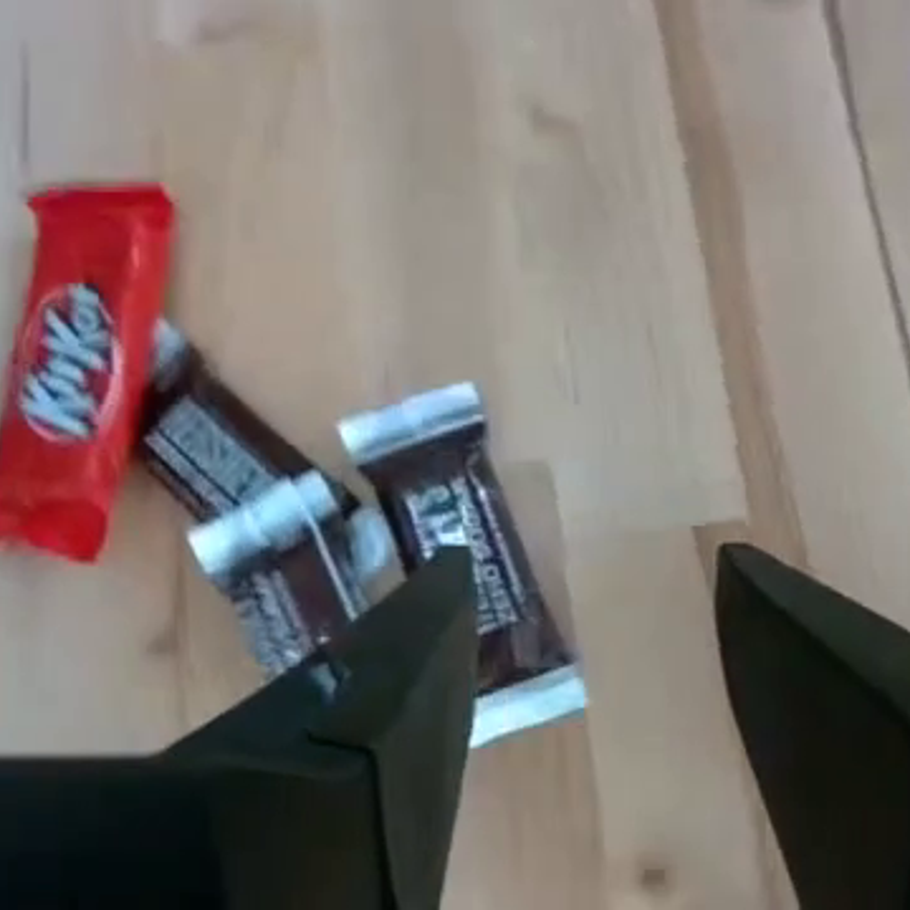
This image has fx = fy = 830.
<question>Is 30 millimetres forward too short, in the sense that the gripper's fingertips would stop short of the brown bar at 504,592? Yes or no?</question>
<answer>yes</answer>
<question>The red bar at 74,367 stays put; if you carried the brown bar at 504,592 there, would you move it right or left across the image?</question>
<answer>left</answer>
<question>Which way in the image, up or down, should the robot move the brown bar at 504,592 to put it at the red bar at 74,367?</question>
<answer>up</answer>
